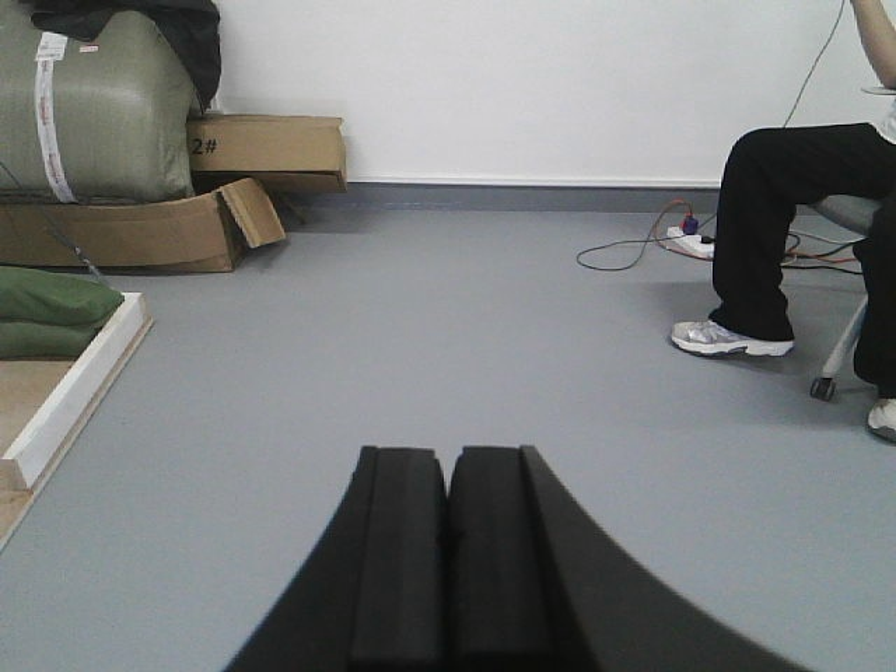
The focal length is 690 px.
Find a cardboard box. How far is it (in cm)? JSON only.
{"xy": [290, 153], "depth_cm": 230.4}
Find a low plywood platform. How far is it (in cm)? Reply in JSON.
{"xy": [48, 398], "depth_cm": 147.8}
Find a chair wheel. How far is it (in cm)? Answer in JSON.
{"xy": [822, 388], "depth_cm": 169.3}
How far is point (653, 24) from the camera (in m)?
2.366
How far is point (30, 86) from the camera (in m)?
1.968
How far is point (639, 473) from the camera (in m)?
1.454
